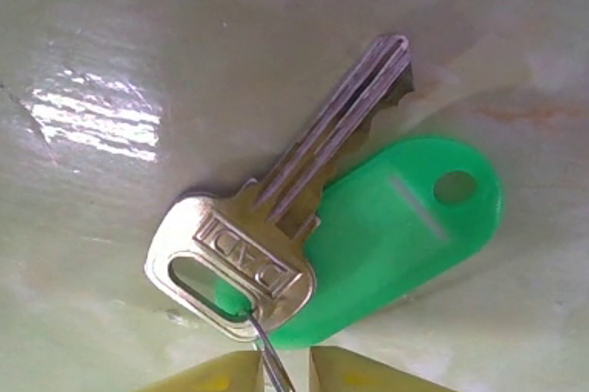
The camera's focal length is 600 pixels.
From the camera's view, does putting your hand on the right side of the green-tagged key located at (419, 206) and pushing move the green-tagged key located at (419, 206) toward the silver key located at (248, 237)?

yes

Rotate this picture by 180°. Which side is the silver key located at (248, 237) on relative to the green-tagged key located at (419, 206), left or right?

right

